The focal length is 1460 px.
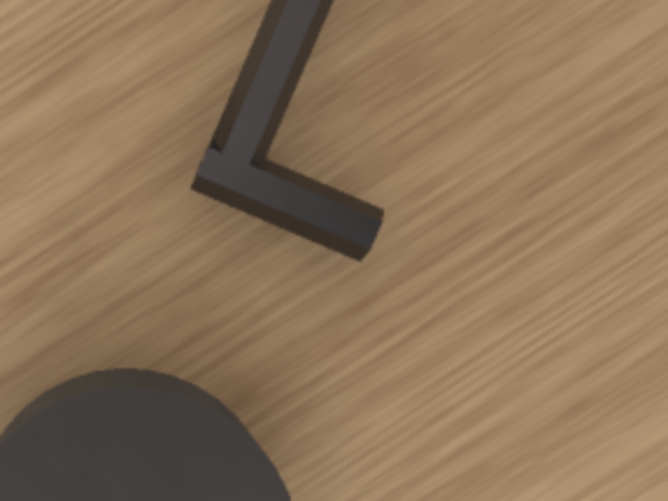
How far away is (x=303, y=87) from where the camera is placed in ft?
0.822

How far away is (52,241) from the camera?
244 mm

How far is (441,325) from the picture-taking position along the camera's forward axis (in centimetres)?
25.5

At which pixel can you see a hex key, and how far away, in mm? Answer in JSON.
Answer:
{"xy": [299, 29], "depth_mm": 242}

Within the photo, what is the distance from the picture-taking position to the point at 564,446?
25.8 centimetres

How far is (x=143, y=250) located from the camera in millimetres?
246

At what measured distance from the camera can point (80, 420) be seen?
214 millimetres

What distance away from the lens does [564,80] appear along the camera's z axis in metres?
0.257

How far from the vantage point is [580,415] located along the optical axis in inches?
10.18
